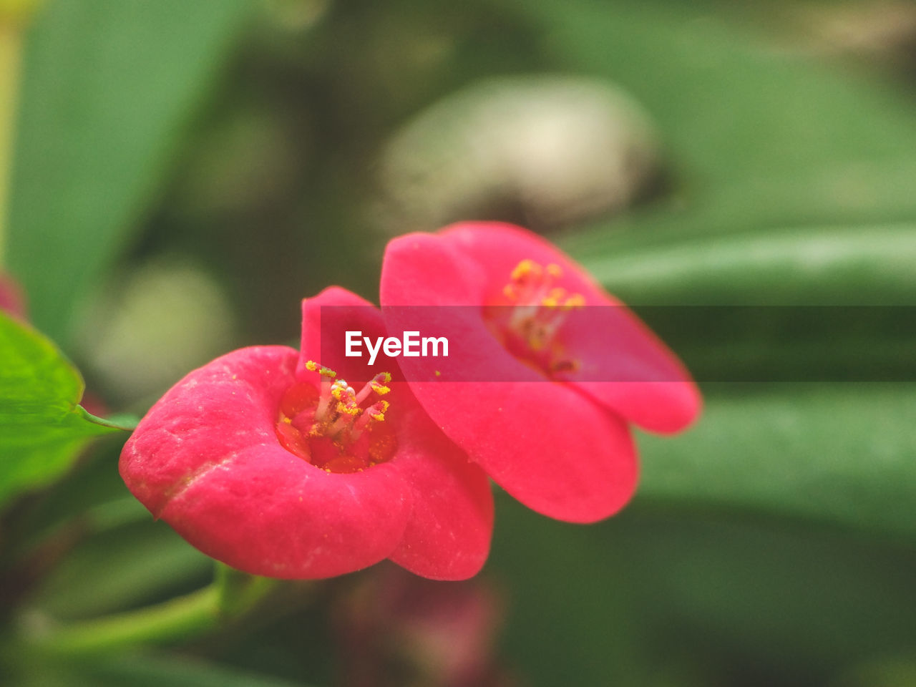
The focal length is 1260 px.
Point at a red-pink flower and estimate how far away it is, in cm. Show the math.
Position in the image: (310, 464)
Endpoints: (139, 425), (491, 507)
Apparent size = √((491 - 139)² + (507 - 425)²) = 361 px
Actual size ≈ 1.3 cm
Distance from the camera = focal length × actual size / apparent size = 1260 × 1.3 / 361 = 4.5 cm
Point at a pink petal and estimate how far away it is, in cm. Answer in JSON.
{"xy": [257, 475], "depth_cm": 4.5}
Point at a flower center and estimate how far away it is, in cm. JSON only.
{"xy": [336, 422], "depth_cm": 5.0}
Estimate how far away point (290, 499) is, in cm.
4.5
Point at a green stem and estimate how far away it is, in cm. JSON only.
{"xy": [137, 627], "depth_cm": 6.0}
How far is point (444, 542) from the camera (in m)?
0.048
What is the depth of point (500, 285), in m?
0.061
